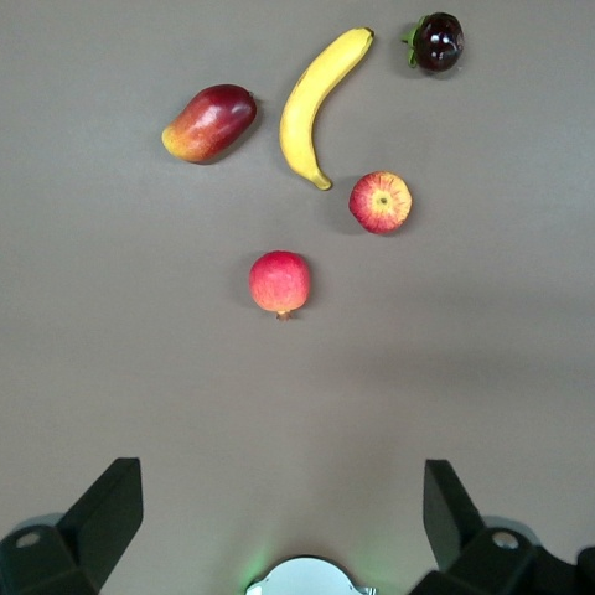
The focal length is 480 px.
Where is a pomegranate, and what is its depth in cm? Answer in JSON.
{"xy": [279, 279], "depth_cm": 57.9}
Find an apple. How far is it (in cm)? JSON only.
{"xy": [381, 198], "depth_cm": 55.9}
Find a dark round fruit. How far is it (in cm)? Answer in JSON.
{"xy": [436, 42], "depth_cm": 53.7}
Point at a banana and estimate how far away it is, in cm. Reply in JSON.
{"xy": [346, 52], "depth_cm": 55.6}
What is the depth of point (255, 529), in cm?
71.9
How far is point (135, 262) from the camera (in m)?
0.652
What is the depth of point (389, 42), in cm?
58.6
